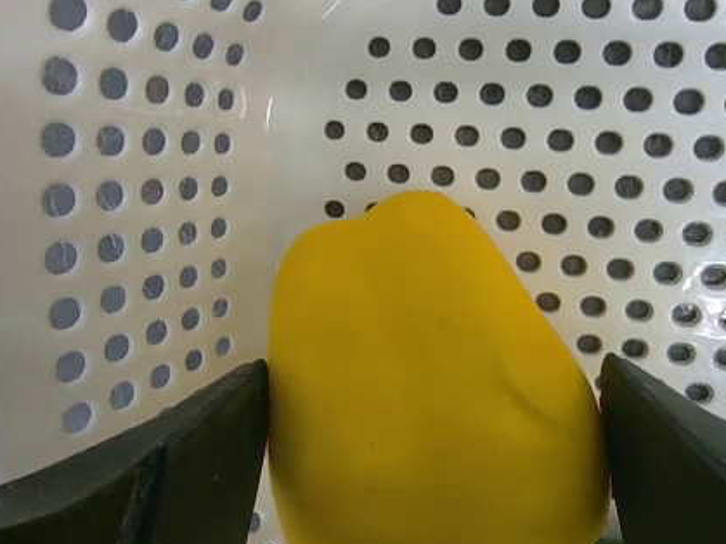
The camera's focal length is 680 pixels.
How far does the camera sit from the yellow bell pepper at column 425, row 447?
[A] 0.063 m [B] 0.132 m
B

How far does the camera sit from the point at column 18, row 25?
[A] 0.122 m [B] 0.444 m [C] 0.233 m [D] 0.845 m
A

How far does the camera sit from the point at column 260, row 439?
[A] 0.030 m [B] 0.139 m [C] 0.064 m [D] 0.014 m
B

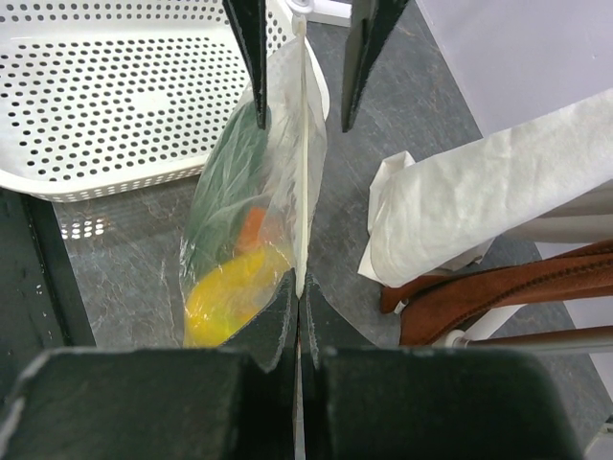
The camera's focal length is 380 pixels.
How far does the camera sit from the point at column 225, row 100?
[A] 0.165 m [B] 0.279 m [C] 0.469 m
C

How far does the camera sit from the point at column 120, row 131?
[A] 0.737 m [B] 0.116 m [C] 0.215 m [D] 0.398 m
D

How far does the camera sit from the point at column 552, row 294?
[A] 0.153 m [B] 0.279 m
B

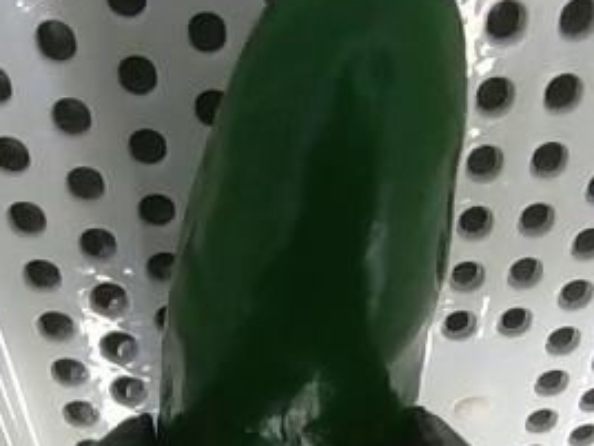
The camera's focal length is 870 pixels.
How far does the camera sit from the point at column 74, row 209?
[A] 0.143 m [B] 0.078 m
A

How far does the camera sit from the point at column 422, row 242?
[A] 0.111 m [B] 0.078 m [C] 0.159 m
A

How far does the camera sit from the cucumber at column 311, row 282?
[A] 0.154 m [B] 0.076 m [C] 0.108 m [D] 0.219 m
C

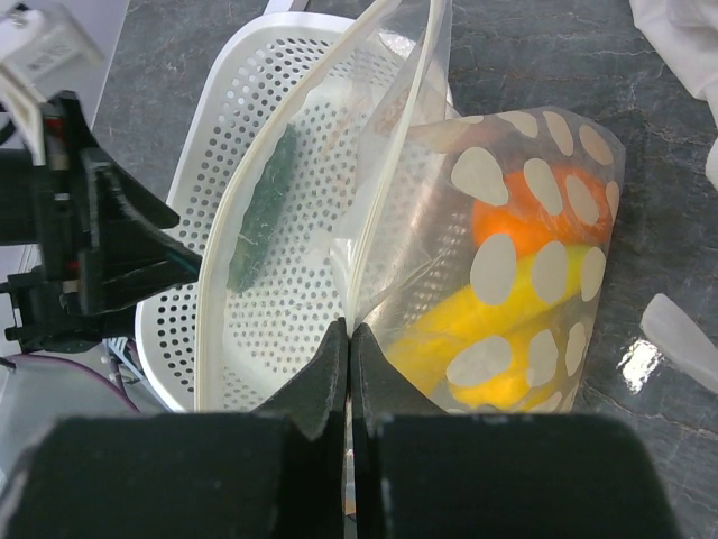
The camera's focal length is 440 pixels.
How far does the camera sit from the orange at column 507, row 218?
[A] 0.185 m [B] 0.122 m [C] 0.081 m
A

How far does the camera sit from the point at column 81, row 38?
[A] 0.220 m [B] 0.036 m [C] 0.121 m [D] 0.066 m
A

How far does the camera sit from the point at column 163, row 405?
[A] 0.787 m [B] 0.540 m
B

